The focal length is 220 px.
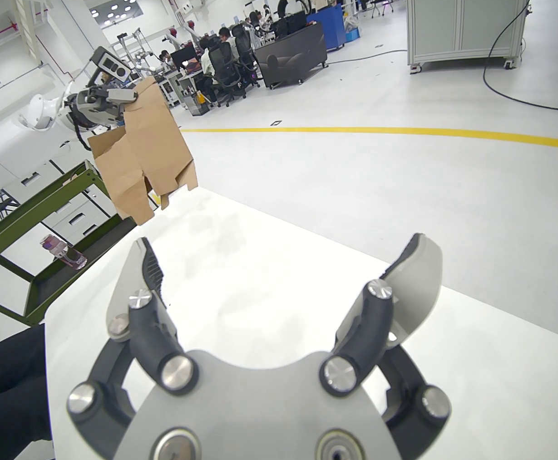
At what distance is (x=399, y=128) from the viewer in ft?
5.446

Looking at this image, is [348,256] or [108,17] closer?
[348,256]

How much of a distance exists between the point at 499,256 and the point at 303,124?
77.68 inches

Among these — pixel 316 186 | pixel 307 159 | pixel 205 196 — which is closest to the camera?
pixel 205 196

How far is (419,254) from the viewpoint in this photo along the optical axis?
8.2 centimetres

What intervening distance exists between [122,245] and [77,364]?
1.064 feet

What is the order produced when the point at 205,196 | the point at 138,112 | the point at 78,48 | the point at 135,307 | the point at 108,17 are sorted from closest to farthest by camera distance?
the point at 135,307 < the point at 138,112 < the point at 205,196 < the point at 78,48 < the point at 108,17

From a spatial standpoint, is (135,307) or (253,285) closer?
(135,307)

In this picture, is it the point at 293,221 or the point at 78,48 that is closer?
the point at 293,221

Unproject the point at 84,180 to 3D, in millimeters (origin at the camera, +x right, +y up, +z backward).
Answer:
(-739, 189, -750)

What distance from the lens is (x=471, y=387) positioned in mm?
220

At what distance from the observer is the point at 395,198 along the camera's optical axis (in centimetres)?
122.6

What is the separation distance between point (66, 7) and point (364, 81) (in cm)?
472.9

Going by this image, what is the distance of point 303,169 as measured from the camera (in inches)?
67.07

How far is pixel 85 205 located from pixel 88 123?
1146 millimetres

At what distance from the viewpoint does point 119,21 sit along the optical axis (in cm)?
378.7

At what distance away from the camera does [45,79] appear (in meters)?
3.143

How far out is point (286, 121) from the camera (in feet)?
7.860

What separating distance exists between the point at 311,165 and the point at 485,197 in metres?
1.091

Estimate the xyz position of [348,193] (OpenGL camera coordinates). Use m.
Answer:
(0.434, 0.236, -1.370)

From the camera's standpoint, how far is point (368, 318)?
0.228 ft

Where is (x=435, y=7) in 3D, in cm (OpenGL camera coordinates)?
(134.9, 189.0, -158.4)

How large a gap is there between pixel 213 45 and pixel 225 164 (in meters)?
2.018
